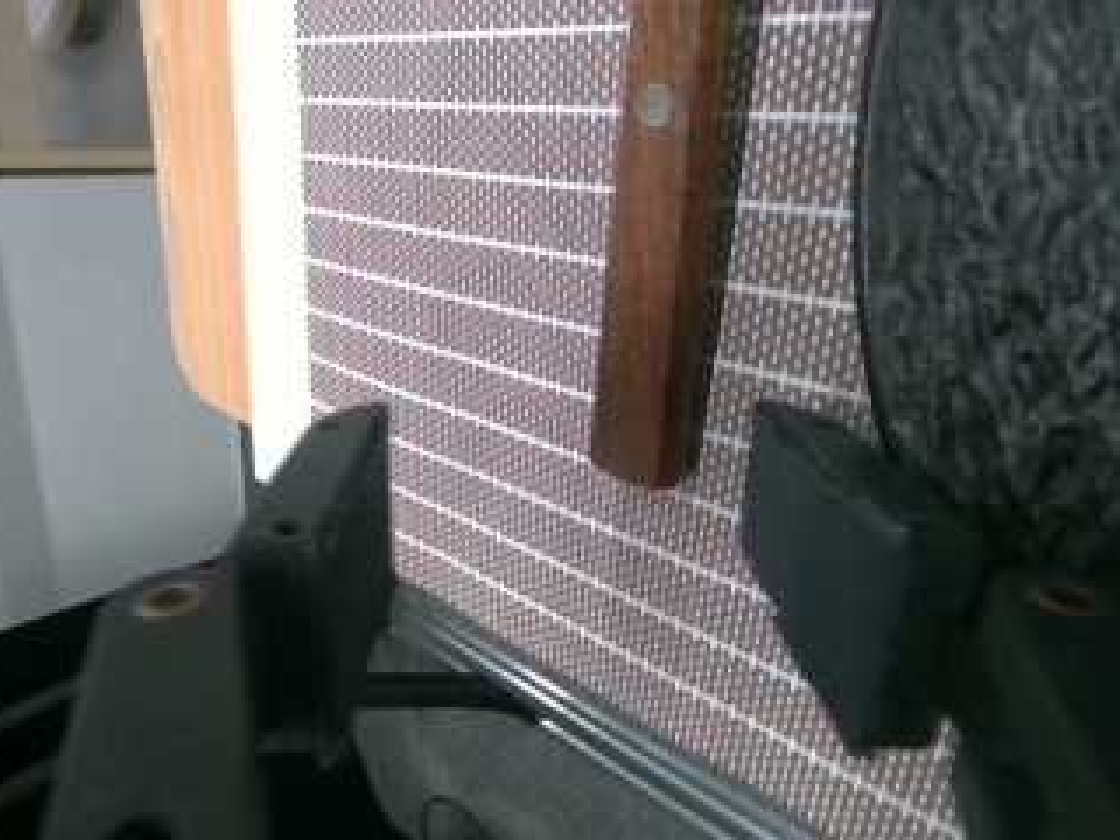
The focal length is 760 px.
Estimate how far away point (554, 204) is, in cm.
14.0
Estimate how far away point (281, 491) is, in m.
0.08
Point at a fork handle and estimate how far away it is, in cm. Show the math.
Pixel: (656, 264)
Opposite edges: (612, 237), (709, 245)
Size in the image = sqrt((709 - 612)^2 + (245 - 237)^2) = 97 px
True size: about 1.5 cm
Depth = focal length * true size / size in the image = 760 * 1.5 / 97 = 11.8 cm
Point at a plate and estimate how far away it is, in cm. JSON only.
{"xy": [1079, 295], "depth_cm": 7.5}
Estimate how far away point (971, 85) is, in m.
0.07
